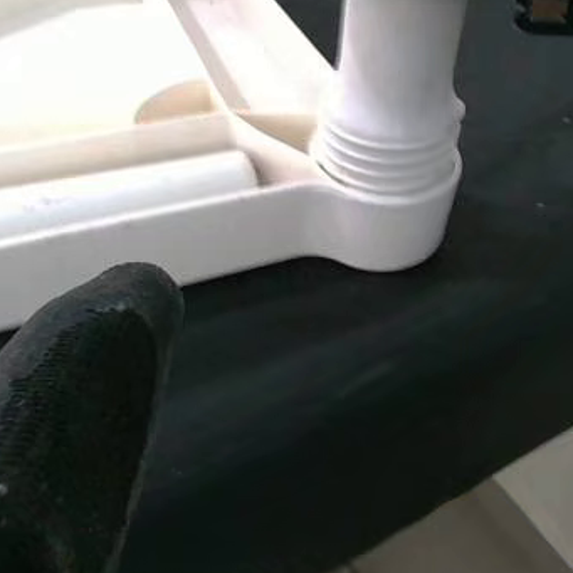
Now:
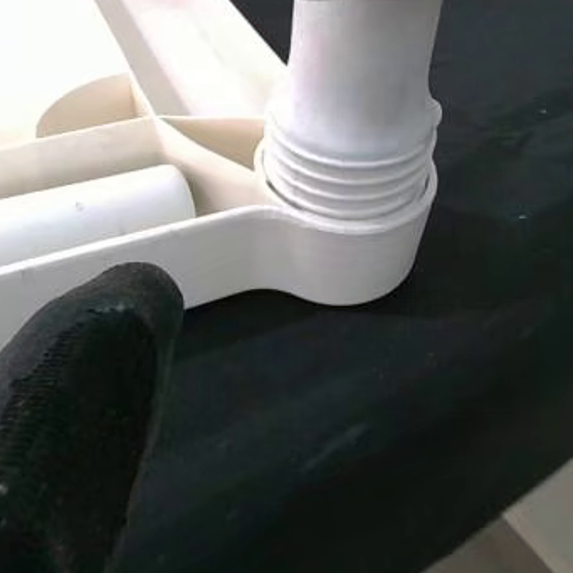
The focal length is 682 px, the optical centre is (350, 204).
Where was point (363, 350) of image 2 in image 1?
[395, 308]
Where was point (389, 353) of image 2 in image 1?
[416, 312]
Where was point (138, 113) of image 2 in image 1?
[214, 109]
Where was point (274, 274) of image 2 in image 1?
[321, 242]
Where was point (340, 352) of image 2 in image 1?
[375, 308]
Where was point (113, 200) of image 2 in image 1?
[194, 173]
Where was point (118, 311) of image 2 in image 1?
on the gripper
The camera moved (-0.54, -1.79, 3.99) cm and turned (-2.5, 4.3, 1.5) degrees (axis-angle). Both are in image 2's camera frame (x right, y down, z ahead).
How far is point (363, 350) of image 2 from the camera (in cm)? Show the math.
Match in image 1: (395, 308)
Lens distortion: small
Corrected for the turn = (395, 308) rotated by (2.5, -4.3, -1.5) degrees = (346, 277)
Disparity in y = 277 - 350 = -73 px
Pixels from centre = 277 - 204 = 73 px
Depth = (focal length * move down - pixels from centre * move ahead) / disparity = (682 * (-1.79) - 73 * 3.99) / (-73) = (-1220.78 - 291.27) / (-73) = -1512.05 / (-73) = 20.7 cm
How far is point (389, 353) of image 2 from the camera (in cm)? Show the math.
Match in image 1: (416, 312)
Lens distortion: small
Corrected for the turn = (416, 312) rotated by (2.5, -4.3, -1.5) degrees = (367, 280)
Disparity in y = 280 - 353 = -73 px
Pixels from centre = 280 - 204 = 76 px
Depth = (focal length * move down - pixels from centre * move ahead) / disparity = (682 * (-1.79) - 76 * 3.99) / (-73) = (-1220.78 - 303.24) / (-73) = -1524.02 / (-73) = 20.9 cm
